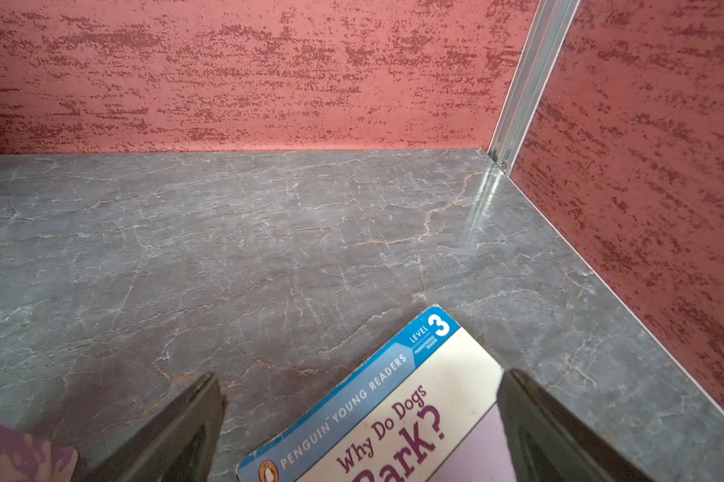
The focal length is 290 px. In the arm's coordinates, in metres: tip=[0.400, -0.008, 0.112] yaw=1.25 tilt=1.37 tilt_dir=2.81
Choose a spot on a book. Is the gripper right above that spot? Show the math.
Book: at (404, 427)
Where the gripper would land: (354, 477)
Offset right in the picture ≈ 0.029 m
Offset up in the picture ≈ 0.021 m
Picture right, in the arm's axes = (cos(yaw), sin(yaw)) = (cos(1.25), sin(1.25)) = (0.315, 0.949)
Picture up, in the arm's axes = (-sin(yaw), cos(yaw)) = (-0.949, 0.315)
Move = offset right × picture right + offset up × picture up = 0.029 × (0.315, 0.949) + 0.021 × (-0.949, 0.315) = (-0.011, 0.034) m
Goal = tip + move = (0.400, -0.008) + (-0.011, 0.034) = (0.389, 0.026) m
Distance to move = √((-0.011)² + 0.034²) = 0.036 m
Lined up (within 0.02 m)? 0.036 ≥ 0.02, so no
